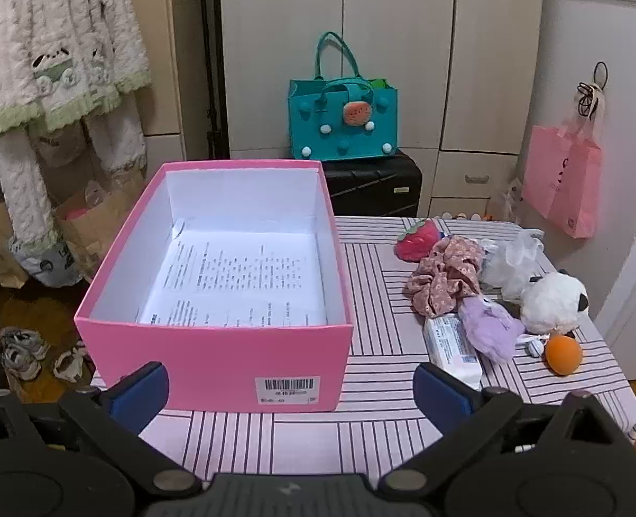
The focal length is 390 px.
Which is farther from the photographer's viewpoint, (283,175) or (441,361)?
(283,175)

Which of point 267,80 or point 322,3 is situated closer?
point 322,3

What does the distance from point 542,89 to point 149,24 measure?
4.322 ft

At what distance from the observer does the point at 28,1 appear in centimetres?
54.8

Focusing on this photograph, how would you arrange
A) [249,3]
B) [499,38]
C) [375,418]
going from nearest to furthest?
[375,418], [249,3], [499,38]

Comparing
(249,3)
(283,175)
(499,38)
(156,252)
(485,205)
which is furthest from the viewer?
(485,205)

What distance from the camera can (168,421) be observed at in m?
0.304

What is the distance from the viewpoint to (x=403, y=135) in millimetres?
1241

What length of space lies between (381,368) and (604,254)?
0.913 metres

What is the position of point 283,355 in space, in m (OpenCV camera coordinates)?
(-0.024, 0.068, 0.271)

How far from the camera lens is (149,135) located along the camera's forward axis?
1.235m

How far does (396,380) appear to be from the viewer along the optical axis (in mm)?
359

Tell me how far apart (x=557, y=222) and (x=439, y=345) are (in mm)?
895

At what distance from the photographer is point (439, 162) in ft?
4.313

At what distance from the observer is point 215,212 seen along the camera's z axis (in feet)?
1.696

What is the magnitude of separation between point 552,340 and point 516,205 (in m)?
1.091

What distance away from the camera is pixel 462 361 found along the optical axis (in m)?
0.353

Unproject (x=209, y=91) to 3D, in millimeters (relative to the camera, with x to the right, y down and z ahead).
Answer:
(-388, -619, 1327)

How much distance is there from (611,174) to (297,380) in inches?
40.55

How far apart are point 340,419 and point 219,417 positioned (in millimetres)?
104

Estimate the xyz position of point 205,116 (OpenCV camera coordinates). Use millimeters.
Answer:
(-410, -532, 1364)

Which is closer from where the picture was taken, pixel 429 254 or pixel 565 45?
pixel 429 254

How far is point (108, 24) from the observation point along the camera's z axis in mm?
853
